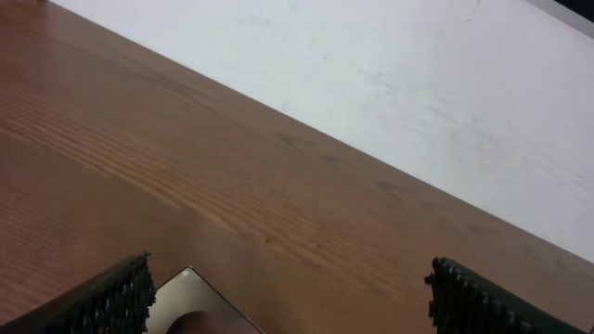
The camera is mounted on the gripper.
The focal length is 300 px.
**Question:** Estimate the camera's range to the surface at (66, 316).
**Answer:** 0.063 meters

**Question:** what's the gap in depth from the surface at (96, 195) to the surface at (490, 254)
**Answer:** 0.238 meters

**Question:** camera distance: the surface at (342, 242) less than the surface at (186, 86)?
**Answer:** Yes

